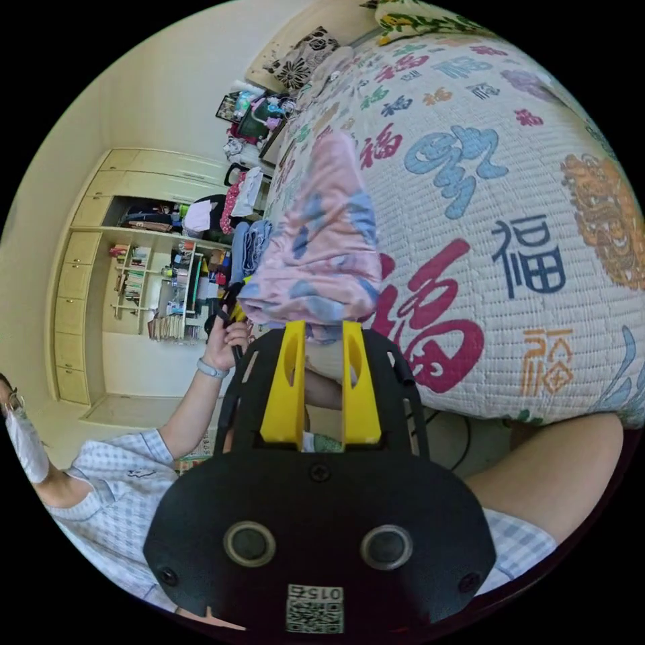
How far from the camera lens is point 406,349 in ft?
0.843

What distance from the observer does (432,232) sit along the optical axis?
0.743 feet

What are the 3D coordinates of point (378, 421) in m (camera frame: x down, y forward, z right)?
(0.035, 0.064, 0.020)

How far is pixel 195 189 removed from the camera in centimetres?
196.3

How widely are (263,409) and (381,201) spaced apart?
0.382 meters

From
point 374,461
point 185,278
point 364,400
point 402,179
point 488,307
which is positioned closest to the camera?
point 374,461

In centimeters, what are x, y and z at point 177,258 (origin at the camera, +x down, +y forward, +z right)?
(-106.6, 227.0, -224.7)

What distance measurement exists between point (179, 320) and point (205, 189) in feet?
6.461

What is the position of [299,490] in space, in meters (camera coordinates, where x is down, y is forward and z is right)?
(0.044, 0.040, -0.007)

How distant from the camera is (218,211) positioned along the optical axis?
173.6 cm

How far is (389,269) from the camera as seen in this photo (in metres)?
0.289

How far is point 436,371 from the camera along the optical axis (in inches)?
8.73

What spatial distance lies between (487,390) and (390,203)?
32.8 cm

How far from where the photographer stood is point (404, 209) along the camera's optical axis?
26.3 centimetres

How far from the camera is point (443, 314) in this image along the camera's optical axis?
21.4 cm

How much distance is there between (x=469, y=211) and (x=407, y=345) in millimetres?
208

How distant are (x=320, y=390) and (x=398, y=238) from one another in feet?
1.689

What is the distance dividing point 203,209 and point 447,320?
2.508 m

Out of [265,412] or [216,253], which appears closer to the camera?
[265,412]

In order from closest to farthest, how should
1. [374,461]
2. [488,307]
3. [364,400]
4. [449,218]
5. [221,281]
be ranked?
[374,461]
[364,400]
[488,307]
[449,218]
[221,281]

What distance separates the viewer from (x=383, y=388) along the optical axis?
0.250 feet

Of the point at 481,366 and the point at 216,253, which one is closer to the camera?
the point at 481,366

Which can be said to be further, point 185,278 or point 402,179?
point 185,278
